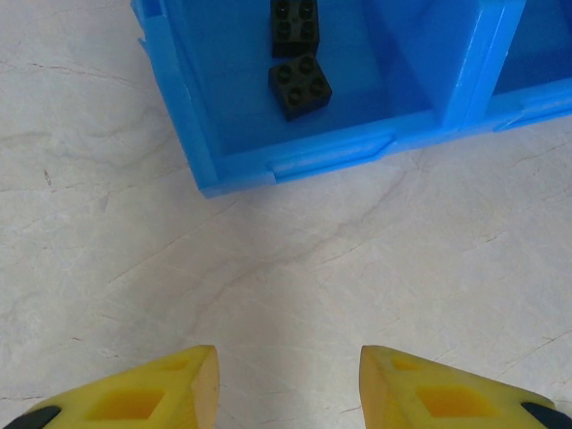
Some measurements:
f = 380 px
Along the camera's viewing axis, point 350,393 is 246 mm out.
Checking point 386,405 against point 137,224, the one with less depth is point 386,405.
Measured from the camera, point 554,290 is 264 mm away.
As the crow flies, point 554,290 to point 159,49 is 291 mm.
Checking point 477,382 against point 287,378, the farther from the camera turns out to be point 287,378.
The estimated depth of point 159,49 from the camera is 156 mm.
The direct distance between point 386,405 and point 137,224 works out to 219 mm.
